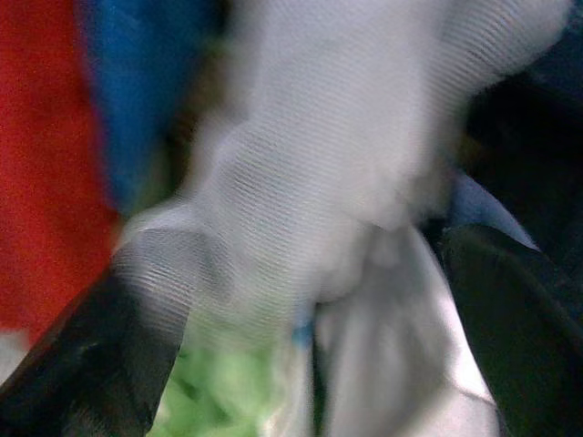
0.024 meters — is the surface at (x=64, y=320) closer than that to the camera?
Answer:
No
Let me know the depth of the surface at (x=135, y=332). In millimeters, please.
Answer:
Roughly 65 millimeters from the viewpoint.
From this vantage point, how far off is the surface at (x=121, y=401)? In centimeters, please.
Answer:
The surface at (x=121, y=401) sits about 6.4 centimeters away.
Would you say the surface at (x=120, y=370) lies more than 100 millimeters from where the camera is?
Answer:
No
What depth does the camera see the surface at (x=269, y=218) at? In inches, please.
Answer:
Maybe 3.1 inches.
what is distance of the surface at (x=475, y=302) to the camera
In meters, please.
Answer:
Roughly 0.084 meters.
